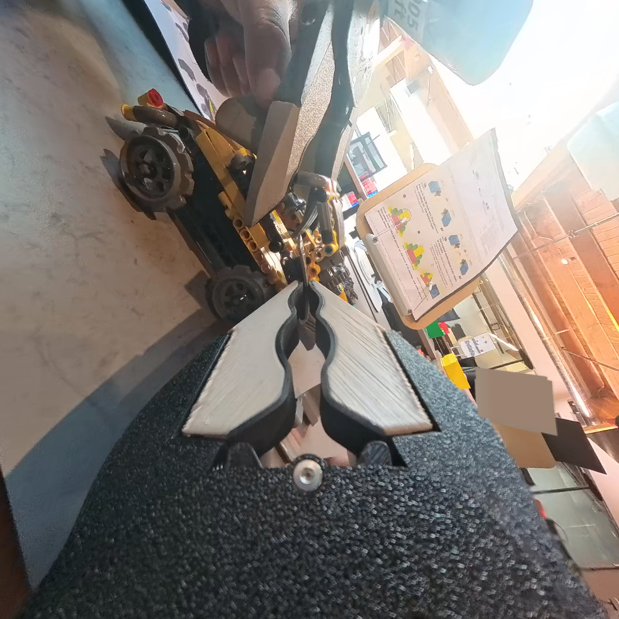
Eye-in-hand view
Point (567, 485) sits 488cm from the camera.
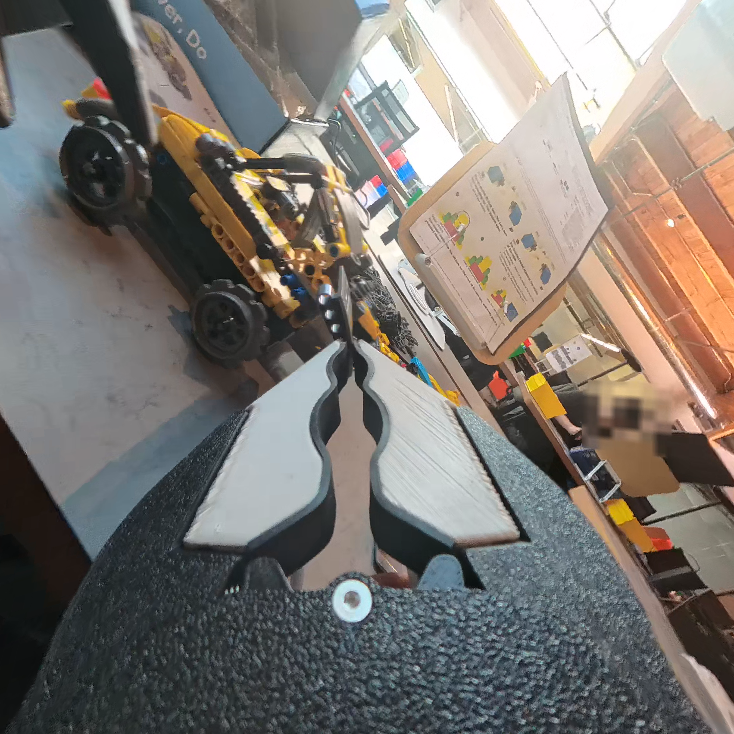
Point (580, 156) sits 71cm from the camera.
